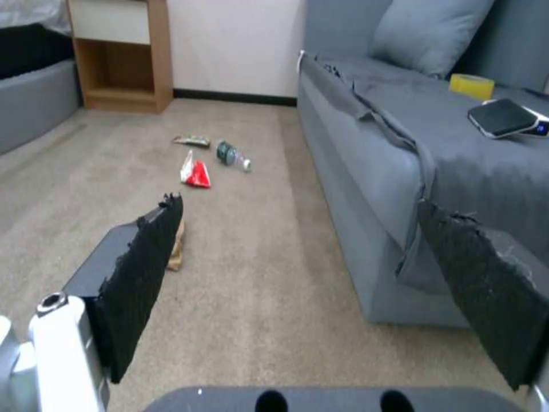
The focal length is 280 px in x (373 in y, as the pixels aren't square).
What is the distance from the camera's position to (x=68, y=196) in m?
0.881

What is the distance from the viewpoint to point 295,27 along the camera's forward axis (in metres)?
1.745

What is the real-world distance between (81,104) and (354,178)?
155.7 centimetres

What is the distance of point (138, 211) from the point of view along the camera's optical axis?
859 millimetres

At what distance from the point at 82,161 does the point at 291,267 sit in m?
0.897

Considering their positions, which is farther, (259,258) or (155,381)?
(259,258)

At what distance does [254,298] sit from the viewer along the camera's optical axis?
2.109 ft

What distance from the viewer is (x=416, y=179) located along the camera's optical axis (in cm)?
44.1

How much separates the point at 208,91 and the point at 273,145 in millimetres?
737

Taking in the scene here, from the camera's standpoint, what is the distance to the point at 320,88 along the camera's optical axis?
101.7 centimetres

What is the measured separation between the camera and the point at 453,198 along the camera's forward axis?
1.412ft

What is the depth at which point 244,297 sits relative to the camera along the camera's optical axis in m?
0.643

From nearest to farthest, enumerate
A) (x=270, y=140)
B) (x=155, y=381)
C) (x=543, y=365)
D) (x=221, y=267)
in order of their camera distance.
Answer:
(x=543, y=365) → (x=155, y=381) → (x=221, y=267) → (x=270, y=140)

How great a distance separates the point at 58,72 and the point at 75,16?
0.245 m

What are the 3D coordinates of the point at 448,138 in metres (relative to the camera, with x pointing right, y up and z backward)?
(0.316, 0.093, -0.501)

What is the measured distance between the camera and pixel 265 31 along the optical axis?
174.5 cm

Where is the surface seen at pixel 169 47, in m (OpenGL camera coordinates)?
(-0.654, 0.744, -1.720)

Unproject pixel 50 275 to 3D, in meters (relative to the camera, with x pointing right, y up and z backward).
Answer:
(-0.519, -0.120, -0.637)

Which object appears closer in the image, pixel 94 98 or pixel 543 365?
pixel 543 365

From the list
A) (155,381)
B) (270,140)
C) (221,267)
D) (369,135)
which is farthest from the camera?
(270,140)

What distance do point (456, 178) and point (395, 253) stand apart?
0.155m

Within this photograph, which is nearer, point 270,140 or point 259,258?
point 259,258

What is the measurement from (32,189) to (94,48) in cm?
91.8
